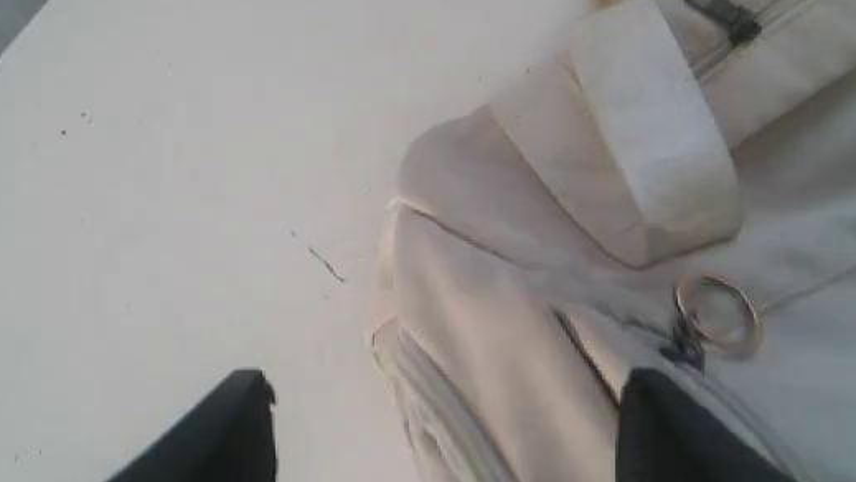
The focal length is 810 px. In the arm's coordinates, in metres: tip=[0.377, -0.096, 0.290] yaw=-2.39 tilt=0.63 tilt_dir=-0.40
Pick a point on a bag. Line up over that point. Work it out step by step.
Bag: at (721, 157)
Where the gripper would land: (556, 406)
Offset right in the picture ≈ 0.051 m
Offset up in the picture ≈ 0.080 m
Picture right, in the arm's axes = (cos(yaw), sin(yaw)) = (cos(-2.39), sin(-2.39)) = (-0.731, -0.683)
Picture up, in the arm's axes = (-sin(yaw), cos(yaw)) = (0.683, -0.731)
Move = offset right · picture right + offset up · picture up = 0.051 · (-0.731, -0.683) + 0.080 · (0.683, -0.731) = (0.017, -0.093) m
Target = tip + move = (0.377, -0.096) + (0.017, -0.093) = (0.394, -0.189) m
Distance to move = √(0.017² + (-0.093)²) = 0.095 m
Lined up already (within 0.02 m)? 0.095 ≥ 0.02, so no
